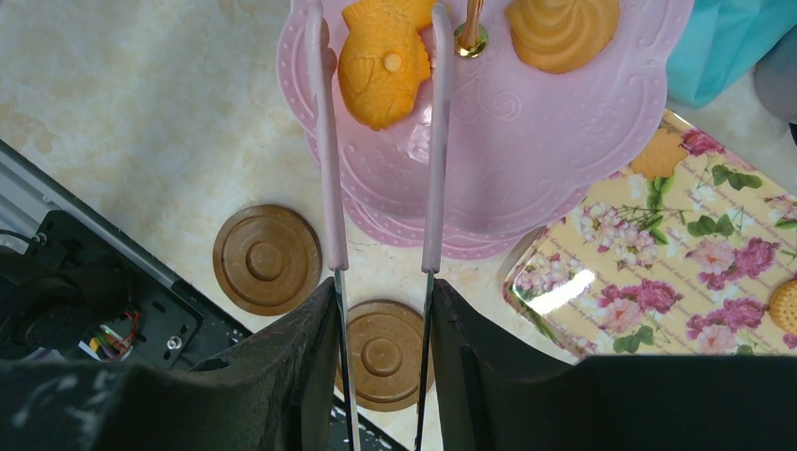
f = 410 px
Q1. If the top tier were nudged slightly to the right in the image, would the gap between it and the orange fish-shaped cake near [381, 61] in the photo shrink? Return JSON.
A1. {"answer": "no"}

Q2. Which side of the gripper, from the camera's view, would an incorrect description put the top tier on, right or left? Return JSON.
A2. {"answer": "left"}

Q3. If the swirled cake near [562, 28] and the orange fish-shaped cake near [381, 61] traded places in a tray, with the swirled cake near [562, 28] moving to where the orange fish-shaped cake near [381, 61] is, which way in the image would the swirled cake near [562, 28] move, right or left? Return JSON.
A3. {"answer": "left"}

